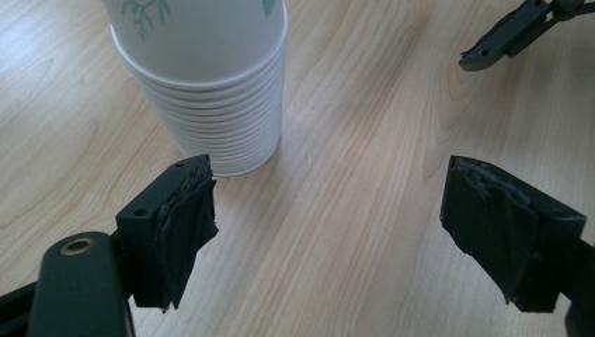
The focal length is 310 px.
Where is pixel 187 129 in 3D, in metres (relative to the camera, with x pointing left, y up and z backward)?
(0.054, 0.019, -0.150)

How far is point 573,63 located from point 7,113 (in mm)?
445

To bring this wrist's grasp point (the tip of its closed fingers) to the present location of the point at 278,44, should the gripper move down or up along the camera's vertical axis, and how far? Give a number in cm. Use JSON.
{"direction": "up", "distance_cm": 5.3}

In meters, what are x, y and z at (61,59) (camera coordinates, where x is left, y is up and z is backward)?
(0.177, 0.082, -0.226)

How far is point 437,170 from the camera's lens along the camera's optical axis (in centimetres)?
21.5

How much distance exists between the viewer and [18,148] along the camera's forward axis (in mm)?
198

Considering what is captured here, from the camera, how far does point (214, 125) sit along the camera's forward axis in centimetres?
14.3

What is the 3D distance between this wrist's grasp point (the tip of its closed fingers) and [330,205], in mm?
91

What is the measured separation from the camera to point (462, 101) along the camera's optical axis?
0.787 ft

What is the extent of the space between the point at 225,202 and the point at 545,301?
0.533 ft

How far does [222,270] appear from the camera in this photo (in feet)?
0.586

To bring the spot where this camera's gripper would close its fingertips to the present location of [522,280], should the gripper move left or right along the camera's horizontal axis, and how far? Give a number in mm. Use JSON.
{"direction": "right", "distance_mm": 41}

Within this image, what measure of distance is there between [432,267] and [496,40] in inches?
5.18

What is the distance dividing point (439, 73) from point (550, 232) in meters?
0.217

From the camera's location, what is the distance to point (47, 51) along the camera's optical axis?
0.748ft

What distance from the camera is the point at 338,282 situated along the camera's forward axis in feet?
0.595

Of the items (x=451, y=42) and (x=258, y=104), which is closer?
(x=258, y=104)

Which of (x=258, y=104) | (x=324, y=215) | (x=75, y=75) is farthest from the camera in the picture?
(x=75, y=75)

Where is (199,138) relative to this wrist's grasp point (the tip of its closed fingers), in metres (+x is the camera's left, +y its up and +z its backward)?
(0.060, 0.018, -0.044)

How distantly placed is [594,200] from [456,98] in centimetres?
11.8

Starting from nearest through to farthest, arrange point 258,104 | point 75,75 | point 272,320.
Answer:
point 258,104 < point 272,320 < point 75,75

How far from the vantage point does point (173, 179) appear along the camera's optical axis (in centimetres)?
8.3

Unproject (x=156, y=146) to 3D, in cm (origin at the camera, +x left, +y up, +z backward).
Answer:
(9.5, 1.5, -20.5)

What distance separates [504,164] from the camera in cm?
22.1

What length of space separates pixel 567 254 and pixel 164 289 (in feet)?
0.293

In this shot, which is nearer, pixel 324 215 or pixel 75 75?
pixel 324 215

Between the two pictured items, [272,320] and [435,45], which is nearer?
[272,320]
